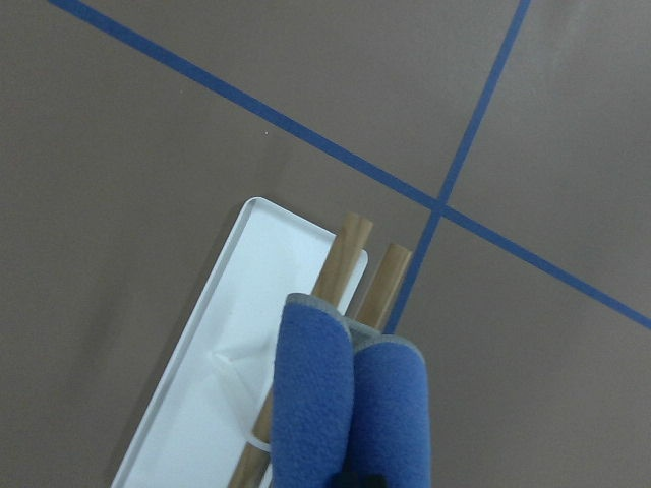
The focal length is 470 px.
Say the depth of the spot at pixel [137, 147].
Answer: 306 mm
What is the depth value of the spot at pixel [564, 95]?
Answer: 407 mm
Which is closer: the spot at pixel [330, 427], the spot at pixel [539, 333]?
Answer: The spot at pixel [330, 427]
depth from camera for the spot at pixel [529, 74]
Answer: 394 mm
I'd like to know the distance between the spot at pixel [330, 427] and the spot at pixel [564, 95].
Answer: 395 mm
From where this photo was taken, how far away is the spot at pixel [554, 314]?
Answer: 423 mm
